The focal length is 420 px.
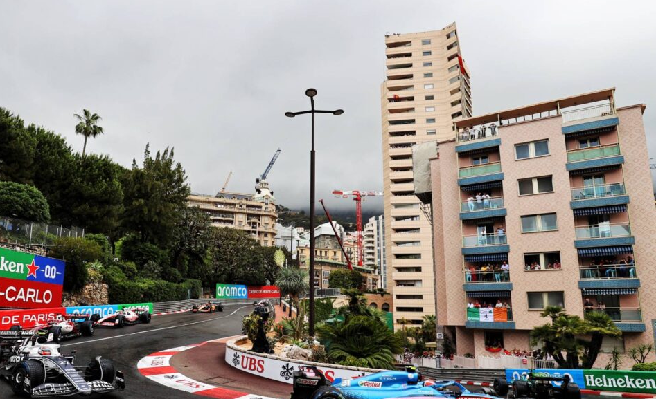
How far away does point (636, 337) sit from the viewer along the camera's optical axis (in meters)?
24.7

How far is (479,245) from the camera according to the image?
96.2 feet

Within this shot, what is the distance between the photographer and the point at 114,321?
25889 mm

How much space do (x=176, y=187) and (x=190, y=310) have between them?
17655 millimetres

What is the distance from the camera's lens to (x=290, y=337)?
1853cm

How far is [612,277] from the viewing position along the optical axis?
25696 millimetres

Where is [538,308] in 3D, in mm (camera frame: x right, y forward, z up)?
(13498, 27143, -7056)

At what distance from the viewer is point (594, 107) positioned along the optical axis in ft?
93.3

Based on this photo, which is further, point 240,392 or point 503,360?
point 503,360

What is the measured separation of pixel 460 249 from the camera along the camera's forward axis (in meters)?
30.3

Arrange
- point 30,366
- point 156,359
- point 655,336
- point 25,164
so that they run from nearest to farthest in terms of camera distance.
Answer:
point 30,366 → point 156,359 → point 655,336 → point 25,164

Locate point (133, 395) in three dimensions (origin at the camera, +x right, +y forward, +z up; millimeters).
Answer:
(-4665, 9731, -4718)

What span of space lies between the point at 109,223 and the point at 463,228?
120ft

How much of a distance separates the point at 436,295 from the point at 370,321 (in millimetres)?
17975

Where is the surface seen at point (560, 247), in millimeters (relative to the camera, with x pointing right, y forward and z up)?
(14866, 27214, -3134)

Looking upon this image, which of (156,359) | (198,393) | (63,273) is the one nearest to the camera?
(198,393)

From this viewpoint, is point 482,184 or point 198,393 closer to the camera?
point 198,393

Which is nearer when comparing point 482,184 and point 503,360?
point 503,360

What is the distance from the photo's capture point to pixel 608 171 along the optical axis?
27.6 metres

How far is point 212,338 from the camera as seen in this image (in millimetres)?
24108

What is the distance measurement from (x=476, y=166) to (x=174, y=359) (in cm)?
2404

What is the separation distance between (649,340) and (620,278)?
12.0 feet

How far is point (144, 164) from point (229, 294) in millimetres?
25908
